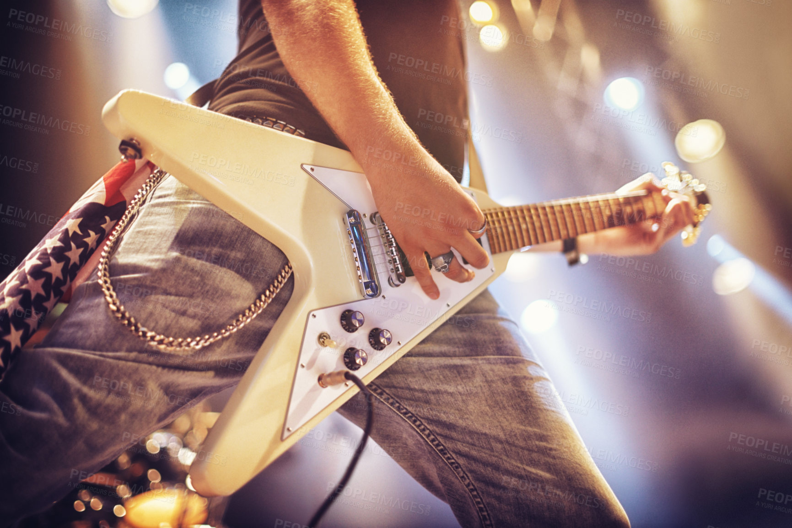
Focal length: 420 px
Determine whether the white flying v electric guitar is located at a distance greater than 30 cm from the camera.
yes

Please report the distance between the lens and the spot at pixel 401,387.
Along the camera's viewing axis, the spot at pixel 401,387 is 63.1 cm out.

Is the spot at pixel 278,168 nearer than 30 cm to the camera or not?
no

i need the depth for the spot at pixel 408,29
The distance from the camera to the spot at pixel 408,29 comes out to 76.9 cm.

